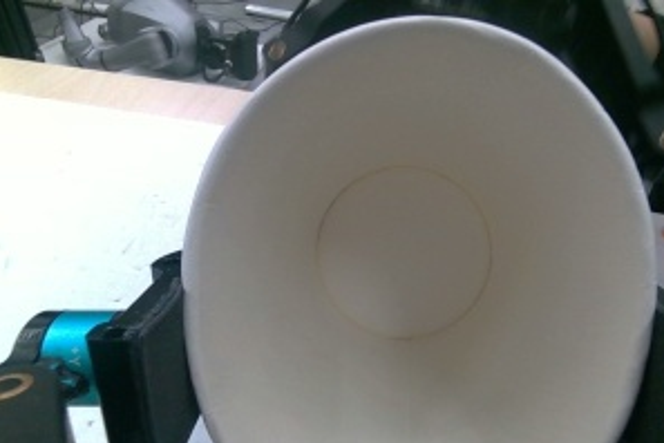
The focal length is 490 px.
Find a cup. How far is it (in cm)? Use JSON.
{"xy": [401, 244], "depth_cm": 11.2}
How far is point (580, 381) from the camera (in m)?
0.09
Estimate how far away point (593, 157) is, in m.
0.08
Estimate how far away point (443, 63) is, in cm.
8.0
